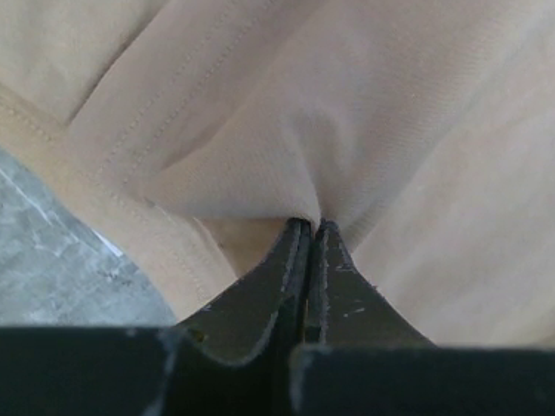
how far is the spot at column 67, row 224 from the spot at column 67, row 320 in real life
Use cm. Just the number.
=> 4.2
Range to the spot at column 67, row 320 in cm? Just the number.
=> 23.4
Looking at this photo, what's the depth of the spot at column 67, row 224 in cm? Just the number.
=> 21.6
